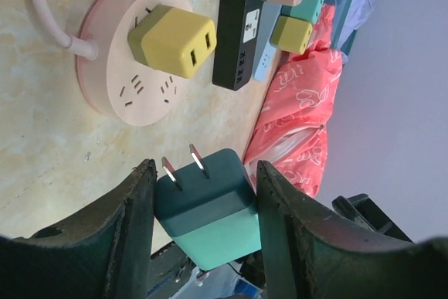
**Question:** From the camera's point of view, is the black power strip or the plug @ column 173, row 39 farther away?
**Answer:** black power strip

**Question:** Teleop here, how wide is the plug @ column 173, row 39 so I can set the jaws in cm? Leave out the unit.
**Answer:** 5.3

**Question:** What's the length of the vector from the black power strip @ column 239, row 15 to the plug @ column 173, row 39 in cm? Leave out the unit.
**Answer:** 17.2

